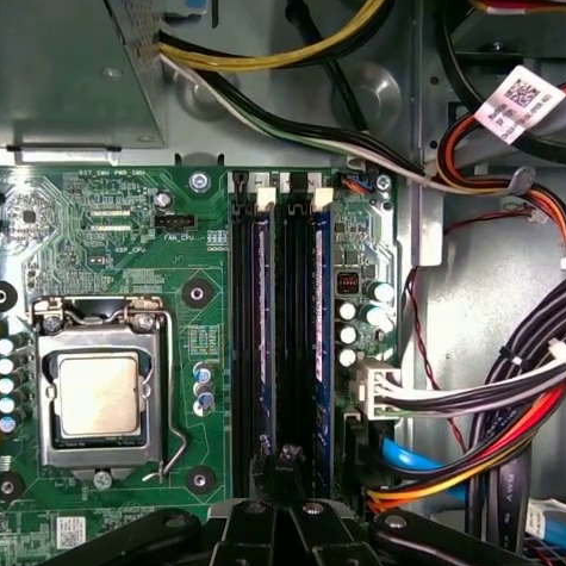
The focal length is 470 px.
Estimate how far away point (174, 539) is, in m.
0.10
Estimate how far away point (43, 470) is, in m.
0.19
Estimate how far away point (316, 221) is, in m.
0.17
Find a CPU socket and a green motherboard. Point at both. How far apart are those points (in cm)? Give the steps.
CPU socket: at (99, 397), depth: about 18.0 cm
Green motherboard: at (116, 225), depth: about 18.4 cm
Offset in the image plane: about 6.6 cm
Depth offset = 18.4 - 18.0 = 0.4 cm
Total distance = sqrt(offset in the image plane^2 + depth offset^2) = sqrt(6.6^2 + 0.4^2) = 6.6 cm
